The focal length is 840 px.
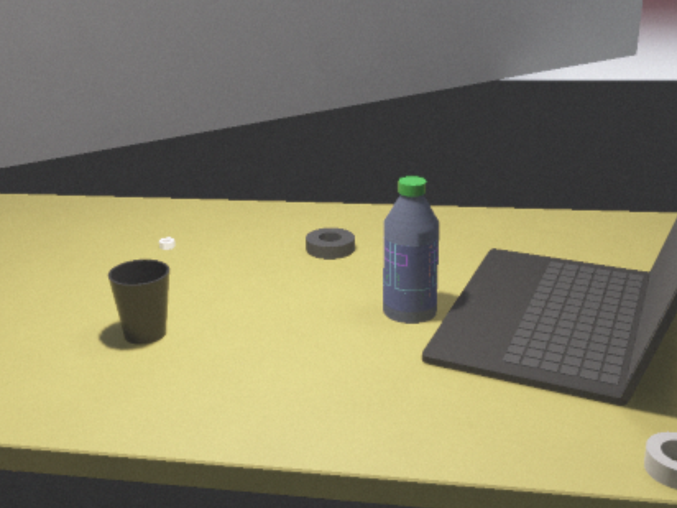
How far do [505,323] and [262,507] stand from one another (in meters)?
1.035

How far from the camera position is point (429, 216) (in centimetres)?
94.6

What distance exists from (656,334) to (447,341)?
0.712ft

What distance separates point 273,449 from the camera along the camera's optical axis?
0.771 meters

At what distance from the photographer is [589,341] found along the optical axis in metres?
0.923

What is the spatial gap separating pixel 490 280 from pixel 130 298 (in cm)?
43.9

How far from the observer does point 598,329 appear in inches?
37.14

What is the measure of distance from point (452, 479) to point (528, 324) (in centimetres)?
27.0

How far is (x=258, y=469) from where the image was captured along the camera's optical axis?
0.750 m

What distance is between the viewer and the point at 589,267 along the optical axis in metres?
1.091

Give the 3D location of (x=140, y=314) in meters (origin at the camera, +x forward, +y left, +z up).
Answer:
(0.920, 0.218, -0.067)

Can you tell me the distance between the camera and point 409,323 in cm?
98.3

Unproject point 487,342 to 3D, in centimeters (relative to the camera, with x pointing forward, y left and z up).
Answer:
(92.0, -15.8, -9.4)

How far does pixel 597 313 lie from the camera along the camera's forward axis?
0.980m
